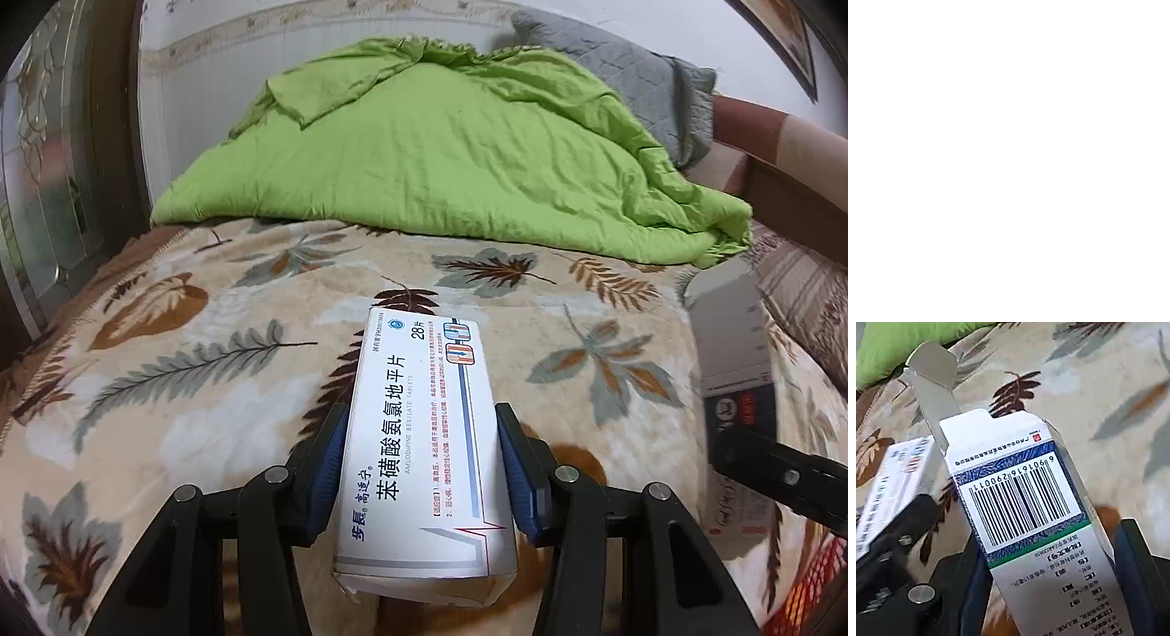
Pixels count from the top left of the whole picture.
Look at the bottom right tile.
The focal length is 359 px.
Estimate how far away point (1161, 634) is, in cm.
6.9
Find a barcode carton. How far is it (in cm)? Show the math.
Position in the image: (1037, 533)
Endpoints: (986, 563), (1091, 512)
Apparent size = √((1091 − 986)² + (563 − 512)²) = 117 px
True size ≈ 3.5 cm
Depth = focal length × true size ÷ apparent size = 359 × 3.5 ÷ 117 = 10.7 cm
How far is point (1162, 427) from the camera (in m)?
0.248
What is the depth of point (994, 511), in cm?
10.2
